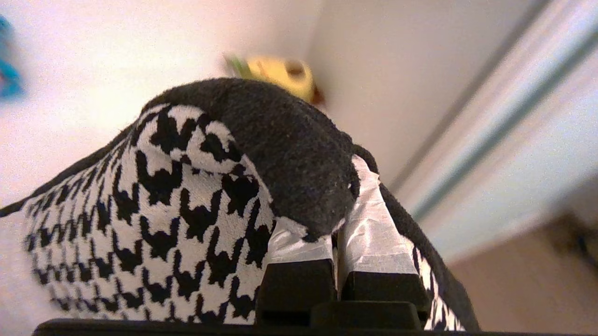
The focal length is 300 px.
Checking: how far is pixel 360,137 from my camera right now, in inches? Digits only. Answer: 30.4
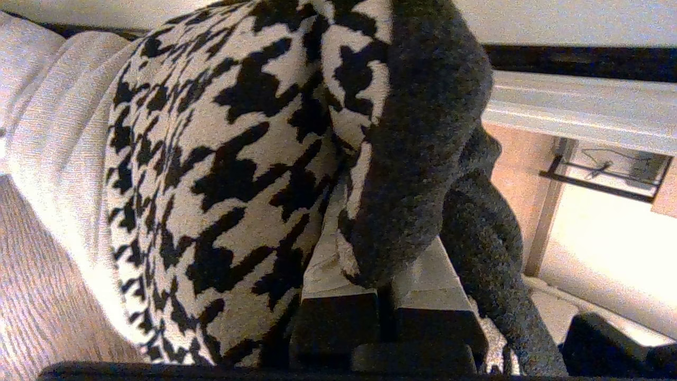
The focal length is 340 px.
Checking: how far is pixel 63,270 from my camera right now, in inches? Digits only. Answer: 14.1
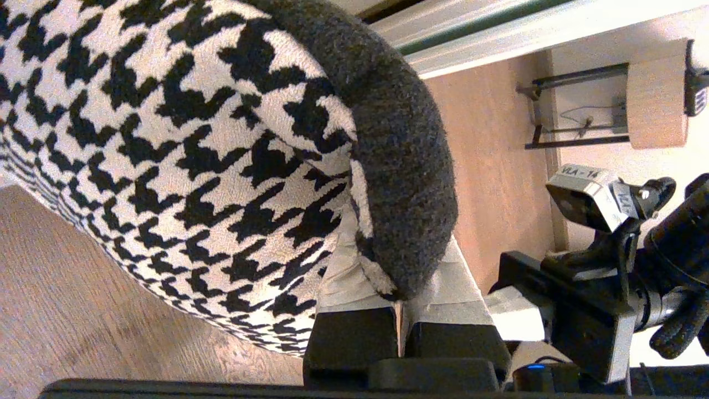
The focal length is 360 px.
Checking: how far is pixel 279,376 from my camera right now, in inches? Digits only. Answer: 30.7
